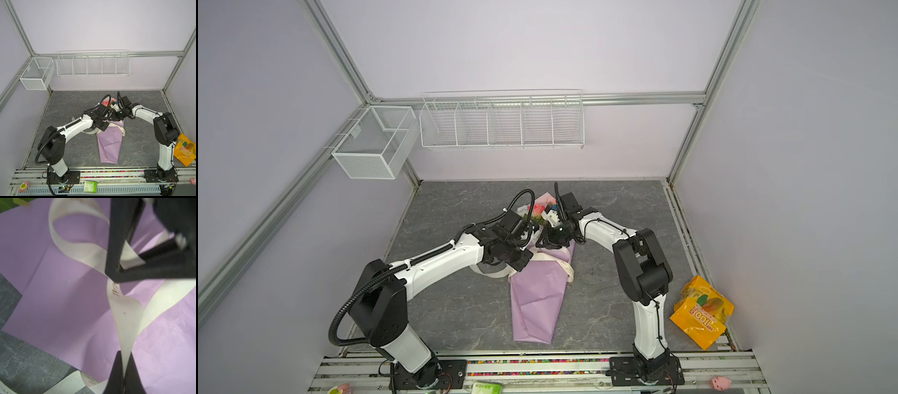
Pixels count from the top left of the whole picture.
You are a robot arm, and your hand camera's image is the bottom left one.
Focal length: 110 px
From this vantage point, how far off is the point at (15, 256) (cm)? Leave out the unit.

16.6

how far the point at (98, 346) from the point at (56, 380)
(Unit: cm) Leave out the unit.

11.9

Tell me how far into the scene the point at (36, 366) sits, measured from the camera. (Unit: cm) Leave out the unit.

21.0

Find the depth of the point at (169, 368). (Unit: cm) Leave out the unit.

12.8

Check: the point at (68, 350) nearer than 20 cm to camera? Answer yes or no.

Yes.

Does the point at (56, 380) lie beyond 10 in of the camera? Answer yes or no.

No.

